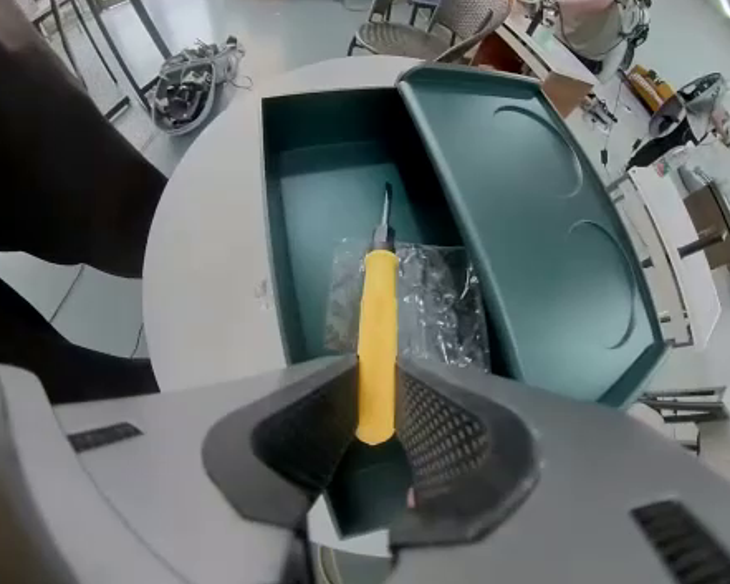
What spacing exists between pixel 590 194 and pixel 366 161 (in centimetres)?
17.5

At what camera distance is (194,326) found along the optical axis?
0.155 meters

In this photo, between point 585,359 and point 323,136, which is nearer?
point 585,359

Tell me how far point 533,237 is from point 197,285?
8.43 inches

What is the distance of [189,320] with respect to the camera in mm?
155

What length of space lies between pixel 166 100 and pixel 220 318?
134.4cm

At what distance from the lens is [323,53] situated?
113.4 centimetres

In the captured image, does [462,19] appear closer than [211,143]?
No

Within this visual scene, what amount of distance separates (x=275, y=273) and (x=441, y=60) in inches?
35.51

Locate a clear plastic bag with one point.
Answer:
(437,301)

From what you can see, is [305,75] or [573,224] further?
[305,75]

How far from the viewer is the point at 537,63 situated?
2.275 ft

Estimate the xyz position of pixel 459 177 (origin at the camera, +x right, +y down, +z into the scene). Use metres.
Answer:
(0.050, -0.060, 0.117)

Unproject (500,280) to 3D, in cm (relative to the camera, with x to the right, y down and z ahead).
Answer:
(6.4, -0.4, 10.9)

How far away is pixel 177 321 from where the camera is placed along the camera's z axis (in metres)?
0.154

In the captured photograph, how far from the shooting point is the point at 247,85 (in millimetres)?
1004

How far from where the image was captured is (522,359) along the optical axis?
0.103 m

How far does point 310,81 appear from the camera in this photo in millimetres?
203
